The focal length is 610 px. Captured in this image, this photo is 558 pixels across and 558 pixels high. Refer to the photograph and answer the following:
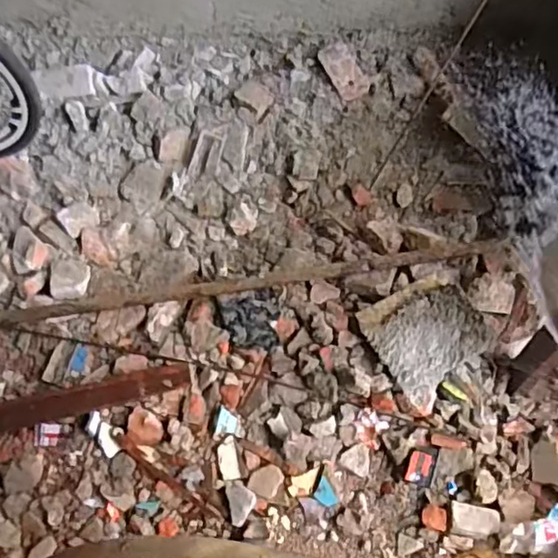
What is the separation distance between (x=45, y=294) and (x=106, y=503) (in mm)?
490

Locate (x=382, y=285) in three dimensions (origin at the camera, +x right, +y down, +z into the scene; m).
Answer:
(0.225, 0.016, 1.324)

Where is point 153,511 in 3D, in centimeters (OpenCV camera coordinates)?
(-26.0, 48.1, 122.9)

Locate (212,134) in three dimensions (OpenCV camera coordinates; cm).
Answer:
(-16.7, -35.8, 155.8)

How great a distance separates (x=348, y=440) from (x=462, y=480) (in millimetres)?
242

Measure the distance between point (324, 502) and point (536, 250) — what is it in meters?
0.724

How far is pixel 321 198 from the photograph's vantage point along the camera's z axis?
1.494m

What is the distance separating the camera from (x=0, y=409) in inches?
51.38

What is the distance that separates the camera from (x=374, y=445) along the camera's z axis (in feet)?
4.072

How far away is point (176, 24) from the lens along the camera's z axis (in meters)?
1.620

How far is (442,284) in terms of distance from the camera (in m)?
1.299

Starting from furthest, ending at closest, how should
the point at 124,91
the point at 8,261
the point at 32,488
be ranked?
1. the point at 124,91
2. the point at 8,261
3. the point at 32,488

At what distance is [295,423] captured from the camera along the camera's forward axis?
1256mm

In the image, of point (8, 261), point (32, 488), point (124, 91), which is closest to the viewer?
point (32, 488)

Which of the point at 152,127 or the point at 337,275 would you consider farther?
the point at 152,127

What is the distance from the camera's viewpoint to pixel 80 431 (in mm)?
1278

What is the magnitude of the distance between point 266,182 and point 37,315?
0.623 meters

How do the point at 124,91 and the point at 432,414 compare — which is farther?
the point at 124,91

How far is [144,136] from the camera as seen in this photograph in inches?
61.81

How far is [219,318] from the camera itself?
1353mm

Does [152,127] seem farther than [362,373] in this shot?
Yes

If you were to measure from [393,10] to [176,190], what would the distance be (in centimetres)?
70.7

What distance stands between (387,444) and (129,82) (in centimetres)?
112.0
